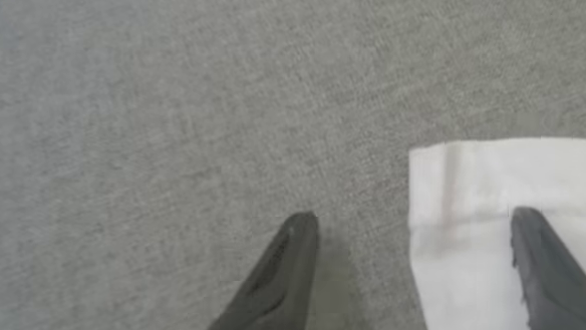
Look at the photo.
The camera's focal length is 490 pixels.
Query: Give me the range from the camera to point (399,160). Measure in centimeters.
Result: 11.2 centimeters.
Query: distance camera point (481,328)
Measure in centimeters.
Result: 9.4 centimeters.
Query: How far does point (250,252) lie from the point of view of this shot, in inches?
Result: 4.4 inches.
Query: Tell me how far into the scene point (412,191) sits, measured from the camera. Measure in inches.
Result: 4.2 inches.
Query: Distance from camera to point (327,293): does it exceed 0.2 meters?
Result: No.
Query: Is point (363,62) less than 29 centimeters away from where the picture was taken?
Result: Yes.
